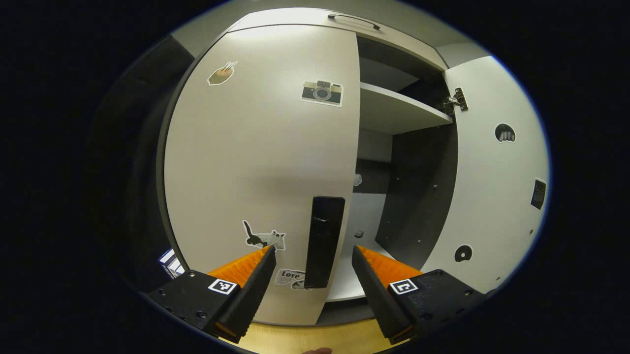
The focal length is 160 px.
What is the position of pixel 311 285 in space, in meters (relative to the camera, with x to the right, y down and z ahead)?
(-0.003, 0.141, 0.145)

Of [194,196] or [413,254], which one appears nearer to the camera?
[194,196]

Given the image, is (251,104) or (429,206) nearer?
(251,104)

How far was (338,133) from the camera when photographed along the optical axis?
0.15 metres

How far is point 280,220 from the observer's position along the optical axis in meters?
0.16

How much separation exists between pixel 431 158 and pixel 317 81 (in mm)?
304

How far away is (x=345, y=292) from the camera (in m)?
0.23

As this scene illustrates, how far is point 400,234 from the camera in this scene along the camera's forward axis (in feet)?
1.20

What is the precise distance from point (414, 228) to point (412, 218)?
0.03 meters

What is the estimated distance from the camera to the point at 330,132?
0.501 ft

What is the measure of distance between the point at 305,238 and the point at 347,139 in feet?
0.43

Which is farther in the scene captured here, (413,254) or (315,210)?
(413,254)

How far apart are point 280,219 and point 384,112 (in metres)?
0.30

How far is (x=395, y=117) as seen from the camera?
0.946 feet

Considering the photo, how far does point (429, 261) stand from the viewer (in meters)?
0.23

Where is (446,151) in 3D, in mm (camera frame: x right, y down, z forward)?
(271, -66, 233)

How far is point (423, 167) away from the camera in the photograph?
0.31 meters

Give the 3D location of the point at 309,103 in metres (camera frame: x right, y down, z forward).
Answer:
(-0.005, -0.090, 0.147)

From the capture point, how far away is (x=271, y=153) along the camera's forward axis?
15.1 centimetres

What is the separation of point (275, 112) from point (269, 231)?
0.15 meters

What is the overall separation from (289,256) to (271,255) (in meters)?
0.04
